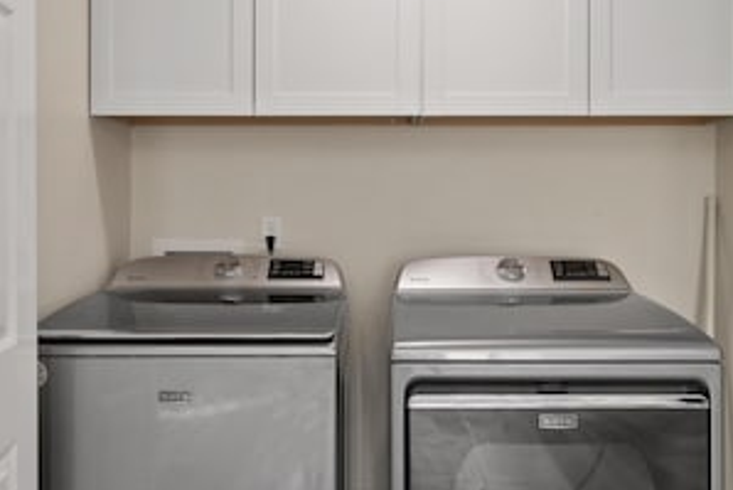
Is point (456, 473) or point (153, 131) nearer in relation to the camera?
point (456, 473)

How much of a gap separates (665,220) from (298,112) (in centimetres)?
122

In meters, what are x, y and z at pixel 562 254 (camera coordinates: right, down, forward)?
(0.62, 0.03, 2.89)

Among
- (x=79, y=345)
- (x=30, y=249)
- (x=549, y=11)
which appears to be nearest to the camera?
(x=30, y=249)

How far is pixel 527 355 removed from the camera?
1.99m

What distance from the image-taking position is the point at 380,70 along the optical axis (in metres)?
2.57

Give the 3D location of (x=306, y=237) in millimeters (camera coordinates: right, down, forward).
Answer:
(-190, -25, 2888)

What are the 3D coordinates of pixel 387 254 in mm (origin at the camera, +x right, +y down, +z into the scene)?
(67, 30, 2897)

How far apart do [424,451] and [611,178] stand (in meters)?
1.28

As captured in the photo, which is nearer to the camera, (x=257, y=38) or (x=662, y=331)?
(x=662, y=331)

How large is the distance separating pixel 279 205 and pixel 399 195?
1.26 feet

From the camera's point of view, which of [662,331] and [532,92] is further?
[532,92]

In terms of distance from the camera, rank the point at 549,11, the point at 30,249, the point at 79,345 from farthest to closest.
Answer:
the point at 549,11, the point at 79,345, the point at 30,249

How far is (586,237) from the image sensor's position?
2885 millimetres

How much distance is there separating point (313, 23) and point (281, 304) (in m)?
0.79

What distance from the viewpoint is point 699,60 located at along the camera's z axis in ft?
8.37

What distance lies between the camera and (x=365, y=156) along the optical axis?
2.89 metres

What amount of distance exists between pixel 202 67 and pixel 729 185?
162 centimetres

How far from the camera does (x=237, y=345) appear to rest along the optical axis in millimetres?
1976

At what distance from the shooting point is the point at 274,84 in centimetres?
257

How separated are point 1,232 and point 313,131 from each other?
1.46 metres

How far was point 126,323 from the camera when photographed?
2.12 metres

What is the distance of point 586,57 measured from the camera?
2564 mm
